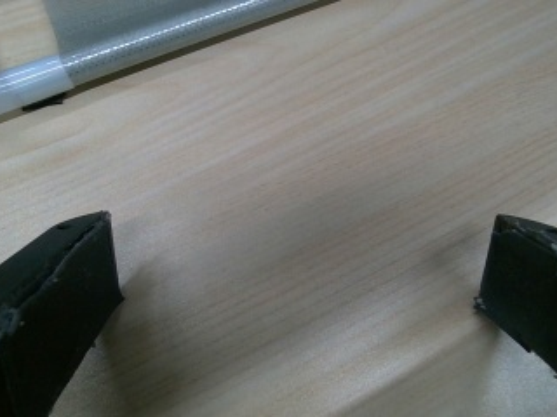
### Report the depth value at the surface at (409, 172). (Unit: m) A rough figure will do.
Approximately 0.12 m.

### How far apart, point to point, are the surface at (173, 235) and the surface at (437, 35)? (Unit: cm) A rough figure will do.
Approximately 12 cm.

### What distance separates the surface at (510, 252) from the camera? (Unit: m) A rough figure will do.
Approximately 0.08 m.

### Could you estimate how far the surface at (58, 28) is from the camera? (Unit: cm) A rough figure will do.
Approximately 14 cm.

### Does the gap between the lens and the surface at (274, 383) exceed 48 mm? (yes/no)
Yes.

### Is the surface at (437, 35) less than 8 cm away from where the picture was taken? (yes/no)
No.

